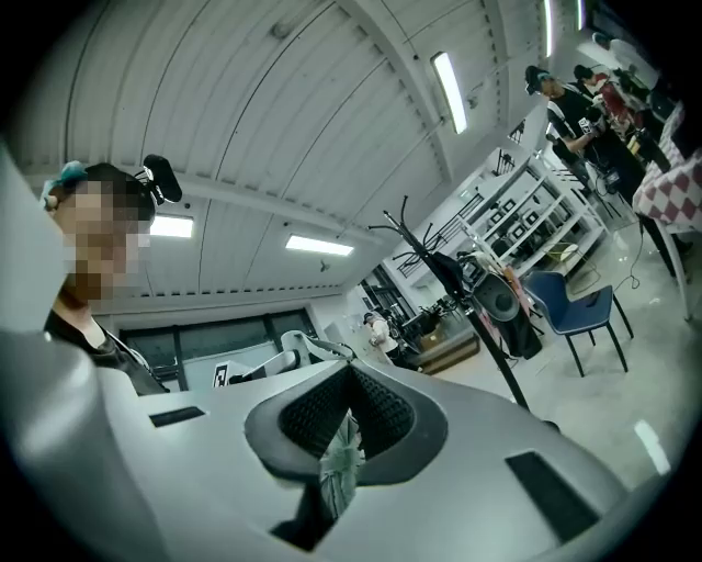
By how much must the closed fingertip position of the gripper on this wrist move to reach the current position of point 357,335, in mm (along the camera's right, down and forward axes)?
(142, 1087, 3172)

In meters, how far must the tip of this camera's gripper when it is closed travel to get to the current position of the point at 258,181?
1.86

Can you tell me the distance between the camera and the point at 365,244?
11.049 ft

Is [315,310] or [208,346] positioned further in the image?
[315,310]

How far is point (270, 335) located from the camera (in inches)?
115.94

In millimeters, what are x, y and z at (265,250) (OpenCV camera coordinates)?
(-1190, -404, 2177)

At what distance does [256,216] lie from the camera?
167.7cm

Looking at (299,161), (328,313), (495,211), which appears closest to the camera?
(299,161)

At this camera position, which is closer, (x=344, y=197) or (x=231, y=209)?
(x=231, y=209)

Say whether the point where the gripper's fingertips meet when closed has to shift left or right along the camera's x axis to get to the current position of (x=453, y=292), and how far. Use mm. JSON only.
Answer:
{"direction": "right", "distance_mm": 528}

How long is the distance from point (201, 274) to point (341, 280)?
3115 mm

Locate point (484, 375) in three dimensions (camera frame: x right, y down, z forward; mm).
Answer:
(1943, 1402, 1818)

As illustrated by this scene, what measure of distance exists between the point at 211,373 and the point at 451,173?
5.29 meters

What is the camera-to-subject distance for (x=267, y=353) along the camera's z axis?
105.68 inches

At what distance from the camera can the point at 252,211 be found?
159.7 cm

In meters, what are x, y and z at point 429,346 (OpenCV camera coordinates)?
(1.780, 1.508, 3.388)

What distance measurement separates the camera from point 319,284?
3911mm

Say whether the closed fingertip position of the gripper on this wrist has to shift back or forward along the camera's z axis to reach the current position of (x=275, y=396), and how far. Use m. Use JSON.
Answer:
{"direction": "back", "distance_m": 0.044}

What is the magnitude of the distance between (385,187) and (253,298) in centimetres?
290.9

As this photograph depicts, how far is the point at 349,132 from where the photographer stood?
4.539ft

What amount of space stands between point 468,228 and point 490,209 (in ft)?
2.24

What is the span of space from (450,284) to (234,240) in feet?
7.25

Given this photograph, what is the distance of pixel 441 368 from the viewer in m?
2.62

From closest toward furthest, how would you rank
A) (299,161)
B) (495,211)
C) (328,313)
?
1. (299,161)
2. (495,211)
3. (328,313)

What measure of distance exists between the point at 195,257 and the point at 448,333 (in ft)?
16.28

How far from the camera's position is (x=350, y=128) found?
135.5cm
